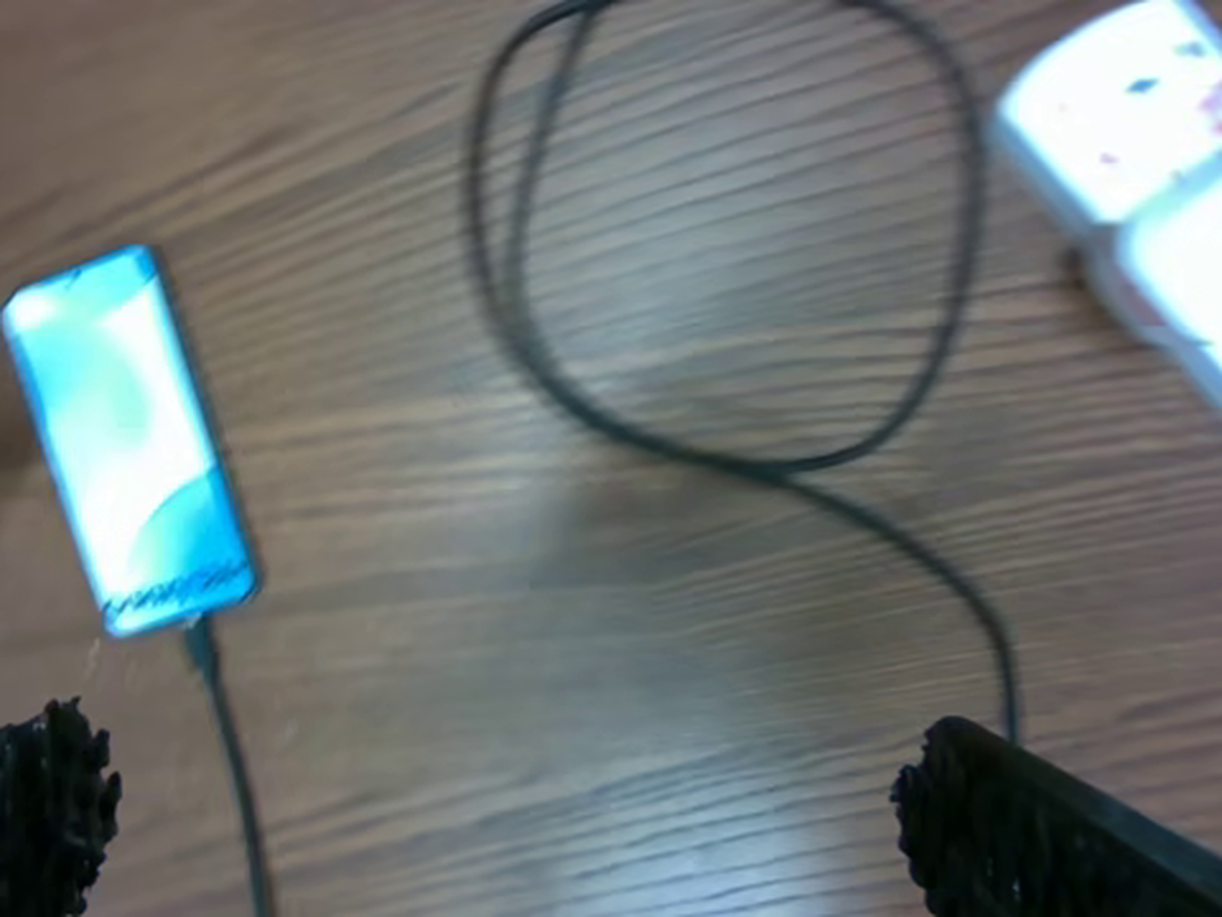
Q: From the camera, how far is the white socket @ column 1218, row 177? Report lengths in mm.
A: I'd estimate 246 millimetres.
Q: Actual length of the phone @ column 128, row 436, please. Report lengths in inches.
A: I make the phone @ column 128, row 436 about 6.2 inches.
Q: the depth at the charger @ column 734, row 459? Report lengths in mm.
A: The charger @ column 734, row 459 sits about 324 millimetres away.
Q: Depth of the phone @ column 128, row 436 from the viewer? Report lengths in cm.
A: Close to 35.2 centimetres.
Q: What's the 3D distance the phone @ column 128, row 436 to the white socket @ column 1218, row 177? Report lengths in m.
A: Approximately 0.400 metres.
